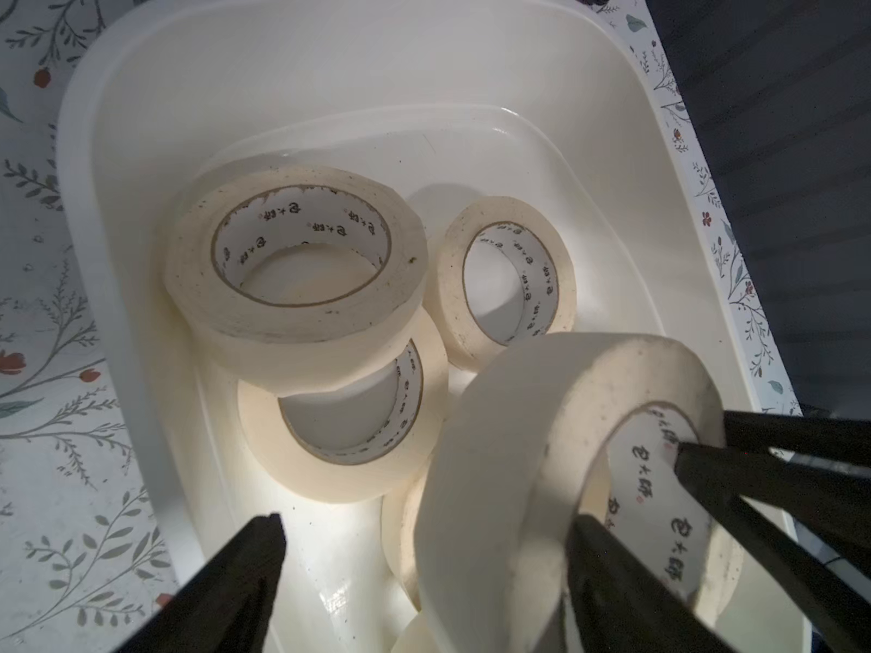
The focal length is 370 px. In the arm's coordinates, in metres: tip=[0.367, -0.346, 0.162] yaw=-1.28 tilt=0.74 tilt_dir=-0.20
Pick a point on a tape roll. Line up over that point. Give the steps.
Tape roll: pixel (296, 347)
Spot straight below the gripper: (335, 460)
Error right in the picture ≈ -0.028 m
Error up in the picture ≈ 0.050 m
Picture right, in the arm's axes = (cos(yaw), sin(yaw)) = (cos(-1.28), sin(-1.28)) = (0.287, -0.958)
Picture up, in the arm's axes = (-sin(yaw), cos(yaw)) = (0.958, 0.287)
Move = error right × picture right + error up × picture up = -0.028 × (0.287, -0.958) + 0.050 × (0.958, 0.287) = (0.040, 0.041) m
Goal = tip + move = (0.367, -0.346) + (0.040, 0.041) = (0.407, -0.305) m
Length of the move = √(0.040² + 0.041²) = 0.057 m
Lined up before moving (within 0.02 m)? 0.057 ≥ 0.02, so no
